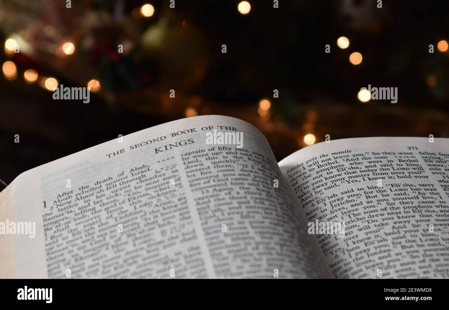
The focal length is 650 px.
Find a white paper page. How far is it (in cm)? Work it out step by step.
Pixel: (163, 210)
Edges: (15, 212), (293, 205)
Span in the image = √((293 - 15)² + (212 - 205)²) = 278 px
True span ≈ 12.5 cm
Depth = focal length · true span / span in the image = 650 · 12.5 / 278 = 29.2 cm
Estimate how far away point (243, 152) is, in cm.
31.5
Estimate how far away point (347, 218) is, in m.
0.30
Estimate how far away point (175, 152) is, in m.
0.31
